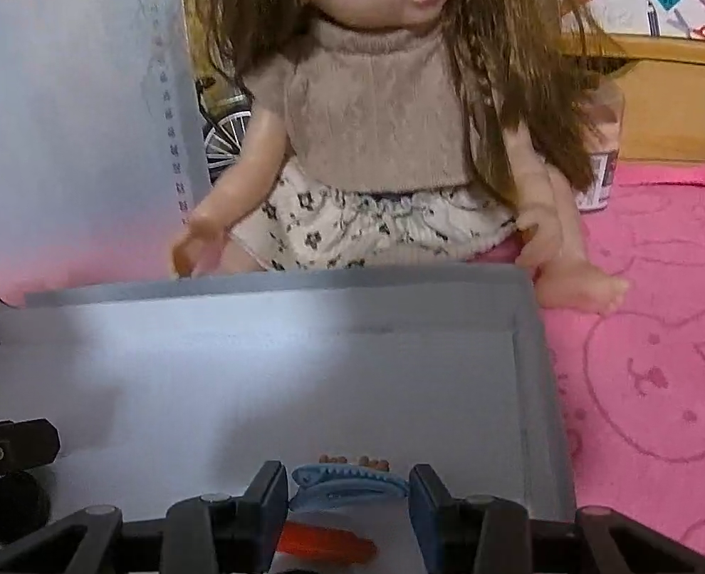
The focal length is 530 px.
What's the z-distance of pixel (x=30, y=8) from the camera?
243mm
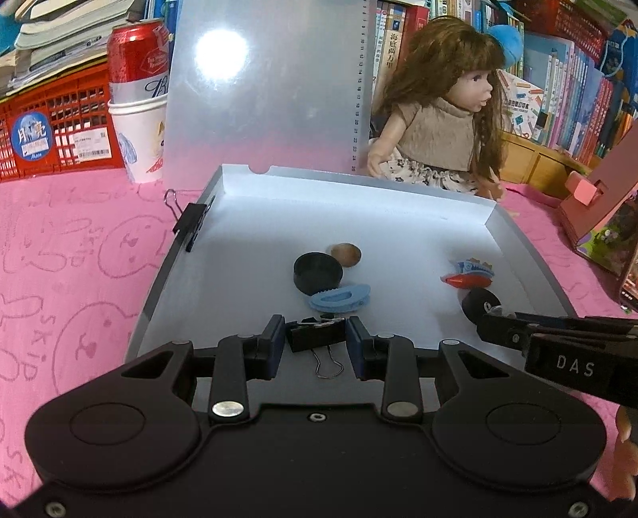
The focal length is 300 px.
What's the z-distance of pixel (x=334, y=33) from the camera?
271mm
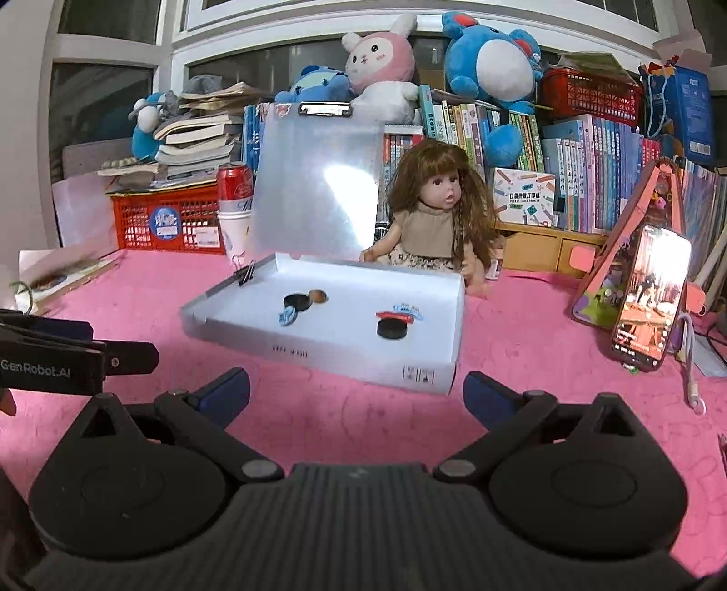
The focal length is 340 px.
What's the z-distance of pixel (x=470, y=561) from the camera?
34mm
